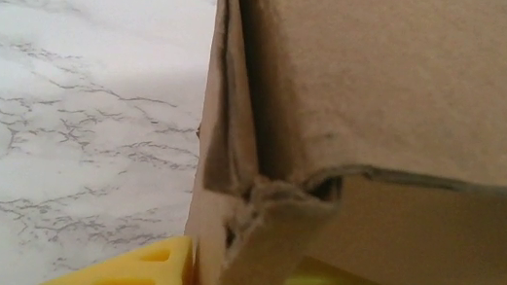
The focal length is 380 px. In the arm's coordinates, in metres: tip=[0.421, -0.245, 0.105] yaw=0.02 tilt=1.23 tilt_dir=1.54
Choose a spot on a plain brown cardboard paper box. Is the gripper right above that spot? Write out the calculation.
Plain brown cardboard paper box: at (363, 128)
Where the gripper would land: (217, 256)
Gap right in the image ≈ 0.011 m
Gap up in the image ≈ -0.006 m (measured in the arm's xy plane; from this camera angle, the point appears above the landing spot)
Image right, in the arm's axes = (cos(yaw), sin(yaw)) = (cos(0.02), sin(0.02)) = (1.000, 0.020)
Image up, in the arm's axes = (-sin(yaw), cos(yaw)) = (-0.020, 1.000)
Move = gap right * image right + gap up * image up = 0.011 * (1.000, 0.020) + (-0.006) * (-0.020, 1.000) = (0.011, -0.006) m
Target = tip + move = (0.421, -0.245) + (0.011, -0.006) = (0.432, -0.251) m
Length of the move = sqrt(0.011^2 + (-0.006)^2) = 0.013 m
Lined up (within 0.02 m)? 0.013 < 0.02, so yes
